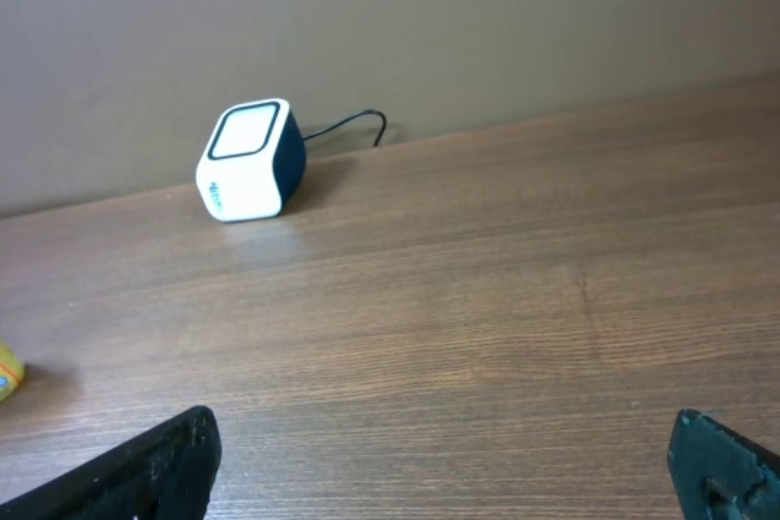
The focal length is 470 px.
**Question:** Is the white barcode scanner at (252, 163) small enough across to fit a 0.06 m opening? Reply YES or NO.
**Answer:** NO

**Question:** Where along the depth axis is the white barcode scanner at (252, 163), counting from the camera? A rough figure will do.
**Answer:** About 47 cm

